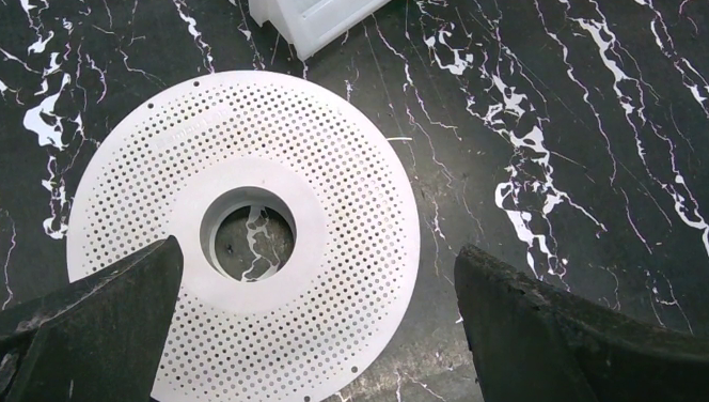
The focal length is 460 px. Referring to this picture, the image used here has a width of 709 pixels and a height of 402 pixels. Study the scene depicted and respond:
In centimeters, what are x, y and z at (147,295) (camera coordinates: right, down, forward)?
(-5.4, 2.5, 11.8)

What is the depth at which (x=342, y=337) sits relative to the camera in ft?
0.84

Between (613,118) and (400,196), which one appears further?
(613,118)

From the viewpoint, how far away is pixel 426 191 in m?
0.35

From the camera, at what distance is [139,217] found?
0.822 ft

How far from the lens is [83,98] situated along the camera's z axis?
1.061ft

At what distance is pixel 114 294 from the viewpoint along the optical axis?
0.325ft

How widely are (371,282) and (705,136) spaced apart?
1.066 feet

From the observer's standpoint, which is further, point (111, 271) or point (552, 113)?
point (552, 113)

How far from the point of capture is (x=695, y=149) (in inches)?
15.47

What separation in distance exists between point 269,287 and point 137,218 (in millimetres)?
84

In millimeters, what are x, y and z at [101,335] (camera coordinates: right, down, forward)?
(-53, 28, 93)

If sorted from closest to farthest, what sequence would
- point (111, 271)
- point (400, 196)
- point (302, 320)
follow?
point (111, 271)
point (302, 320)
point (400, 196)

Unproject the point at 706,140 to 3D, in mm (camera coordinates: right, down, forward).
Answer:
(288, -50, 396)

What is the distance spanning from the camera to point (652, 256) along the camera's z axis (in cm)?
36.9

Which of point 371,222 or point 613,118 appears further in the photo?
point 613,118

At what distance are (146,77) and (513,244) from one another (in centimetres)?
30.1

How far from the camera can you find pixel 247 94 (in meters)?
0.27

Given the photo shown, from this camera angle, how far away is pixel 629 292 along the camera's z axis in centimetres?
36.0

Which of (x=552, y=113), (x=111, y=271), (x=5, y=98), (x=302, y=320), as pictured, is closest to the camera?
(x=111, y=271)

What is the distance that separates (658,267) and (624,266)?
2.8 centimetres

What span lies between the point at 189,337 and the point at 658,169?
1.225ft

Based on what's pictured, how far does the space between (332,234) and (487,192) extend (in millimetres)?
147
